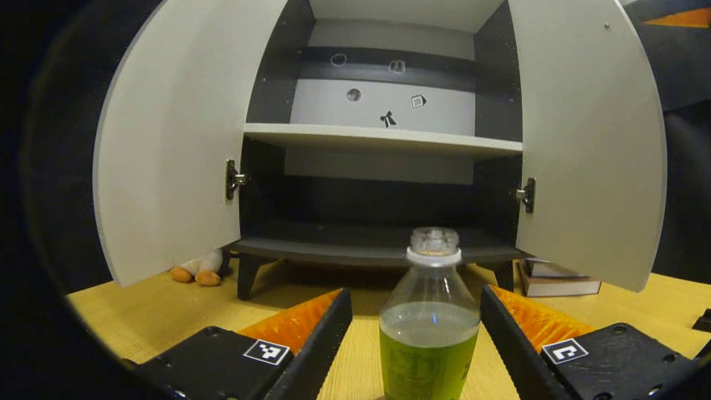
[request] Checking: how far is the surface at (436, 234) from my camera right now? Measure in inches. Answer in a sentence.
[reply] The surface at (436, 234) lies at roughly 5.6 inches from the camera.
[request] Need the camera-distance difference: the surface at (469, 77) minus the surface at (405, 302). Measure in inches. Answer in a sentence.
[reply] The front-to-back separation from the surface at (405, 302) back to the surface at (469, 77) is 17.5 inches.
[request] Length of the straight line joining the surface at (436, 234) and the surface at (469, 77)? Measure in inches. Answer in a sentence.
[reply] A string stretched from the surface at (436, 234) to the surface at (469, 77) would measure 25.2 inches.
[request] camera to the surface at (441, 285) distance pls
Measure in inches. Answer in a sentence.
[reply] The depth of the surface at (441, 285) is 5.2 inches.
[request] how far between the surface at (621, 146) and the surface at (441, 285)
Measure in inches. Answer in a sentence.
[reply] The actual distance between the surface at (621, 146) and the surface at (441, 285) is close to 9.8 inches.
[request] How far is the surface at (405, 302) away from the surface at (559, 351)? Measure in inches. Answer in a sentence.
[reply] In the real scene, the surface at (405, 302) and the surface at (559, 351) are separated by 3.6 inches, point to point.
